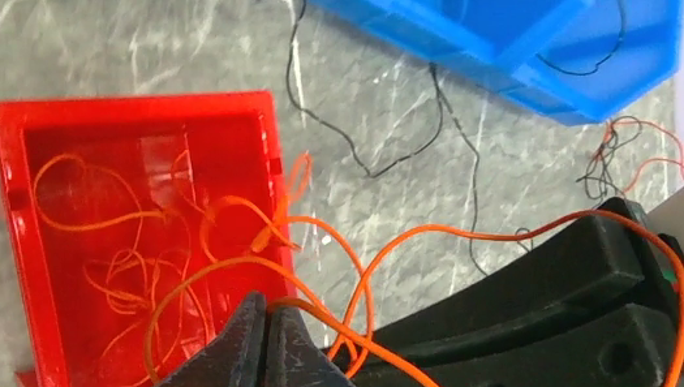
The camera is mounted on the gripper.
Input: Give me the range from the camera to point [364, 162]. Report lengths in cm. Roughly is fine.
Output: Roughly 41 centimeters
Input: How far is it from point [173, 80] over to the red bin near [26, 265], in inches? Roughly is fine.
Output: Roughly 6 inches
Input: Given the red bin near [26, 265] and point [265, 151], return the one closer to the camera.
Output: The red bin near [26, 265]
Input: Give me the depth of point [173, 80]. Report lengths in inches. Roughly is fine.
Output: Roughly 12 inches
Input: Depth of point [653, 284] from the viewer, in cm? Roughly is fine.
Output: Roughly 14 centimeters
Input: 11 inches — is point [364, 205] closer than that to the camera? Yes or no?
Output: No
